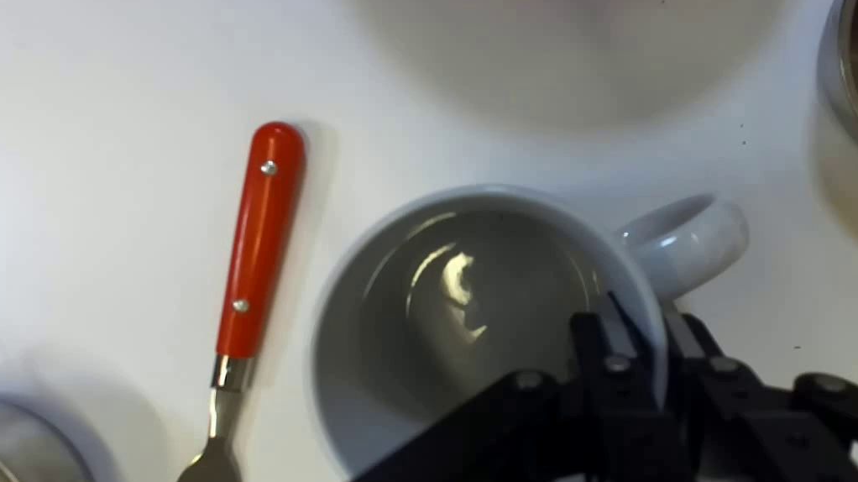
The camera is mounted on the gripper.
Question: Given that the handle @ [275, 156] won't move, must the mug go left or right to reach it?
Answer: left

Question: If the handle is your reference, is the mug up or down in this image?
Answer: down

